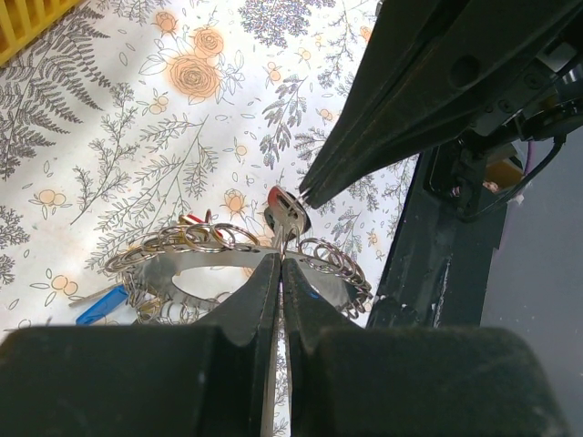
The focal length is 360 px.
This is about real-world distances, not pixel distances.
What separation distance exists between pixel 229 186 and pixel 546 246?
15.48 inches

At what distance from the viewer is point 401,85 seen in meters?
0.118

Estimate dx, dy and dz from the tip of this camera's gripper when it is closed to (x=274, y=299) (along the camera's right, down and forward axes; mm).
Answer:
(-1, 3, -53)

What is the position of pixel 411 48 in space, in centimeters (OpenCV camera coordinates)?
(4.0, -5.5, 11.2)

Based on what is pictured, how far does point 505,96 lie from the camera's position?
0.444 ft

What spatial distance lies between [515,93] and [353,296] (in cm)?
11.5

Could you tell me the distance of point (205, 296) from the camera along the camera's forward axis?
26.9 centimetres

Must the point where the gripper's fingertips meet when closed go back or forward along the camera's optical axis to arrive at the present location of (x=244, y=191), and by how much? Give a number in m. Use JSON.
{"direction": "forward", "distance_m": 0.153}

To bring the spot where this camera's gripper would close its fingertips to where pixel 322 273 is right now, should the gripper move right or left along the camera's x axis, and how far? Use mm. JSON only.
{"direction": "right", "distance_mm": 19}

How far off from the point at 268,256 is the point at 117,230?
16.3cm

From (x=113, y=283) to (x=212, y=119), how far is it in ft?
0.508

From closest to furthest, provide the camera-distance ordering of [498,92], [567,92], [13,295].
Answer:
[498,92]
[13,295]
[567,92]

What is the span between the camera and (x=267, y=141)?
32.2 cm

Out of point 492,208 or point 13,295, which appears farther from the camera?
point 492,208

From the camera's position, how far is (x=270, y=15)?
35.8cm

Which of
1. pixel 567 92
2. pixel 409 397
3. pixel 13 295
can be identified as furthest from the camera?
pixel 567 92

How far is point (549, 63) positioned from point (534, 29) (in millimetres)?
37

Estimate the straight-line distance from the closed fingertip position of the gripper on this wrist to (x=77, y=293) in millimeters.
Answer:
168

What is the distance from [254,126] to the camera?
1.052 feet

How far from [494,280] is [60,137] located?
43.0 centimetres

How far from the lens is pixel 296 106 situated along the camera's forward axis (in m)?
0.343

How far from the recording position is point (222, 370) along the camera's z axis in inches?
1.39

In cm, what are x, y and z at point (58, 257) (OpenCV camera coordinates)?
(-15.3, 2.4, 24.1)

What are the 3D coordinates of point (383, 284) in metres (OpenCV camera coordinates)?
(0.092, 0.058, 0.333)

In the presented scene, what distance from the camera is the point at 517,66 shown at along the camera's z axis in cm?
11.4

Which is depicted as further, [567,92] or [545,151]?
[545,151]

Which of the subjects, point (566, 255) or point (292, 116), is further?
point (566, 255)
